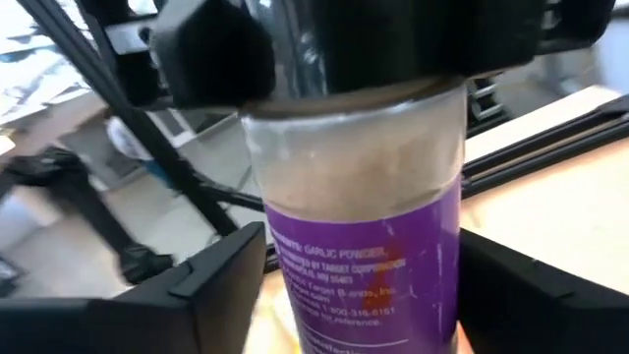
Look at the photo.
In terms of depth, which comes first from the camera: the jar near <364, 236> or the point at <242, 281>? Looks like the jar near <364, 236>.
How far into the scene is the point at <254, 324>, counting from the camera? I'd say 573 mm.
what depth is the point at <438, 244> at 61 mm from the camera.
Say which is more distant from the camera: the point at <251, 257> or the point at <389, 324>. The more distant is the point at <251, 257>.
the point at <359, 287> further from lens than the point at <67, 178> no
